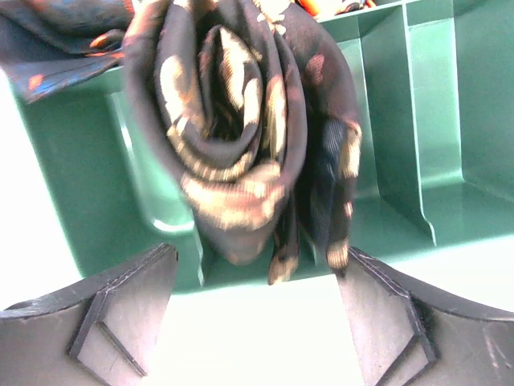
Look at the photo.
Does the green tray located at (434,120) appear on the left or right relative to the tool tip? Tell me briefly.
Confirmed: right.

Please estimate how far the green tray located at (434,120) lies ahead of the gripper tips along its pointing axis. Answer in a sentence.
That'd be 95 millimeters.

